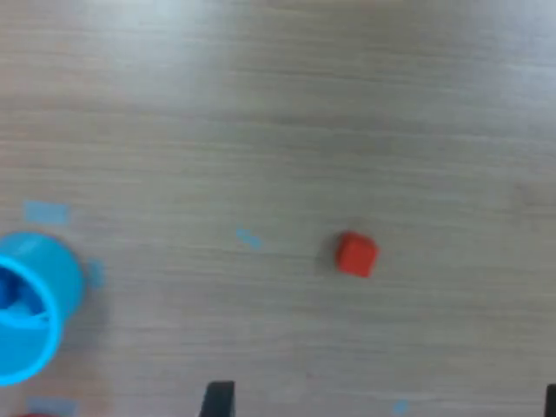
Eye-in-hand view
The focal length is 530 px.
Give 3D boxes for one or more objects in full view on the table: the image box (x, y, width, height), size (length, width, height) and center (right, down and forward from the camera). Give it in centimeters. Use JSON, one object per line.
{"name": "red cube", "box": [336, 232, 43, 45], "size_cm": [2.9, 2.8, 2.7], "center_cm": [6.1, 3.4, 42.1]}

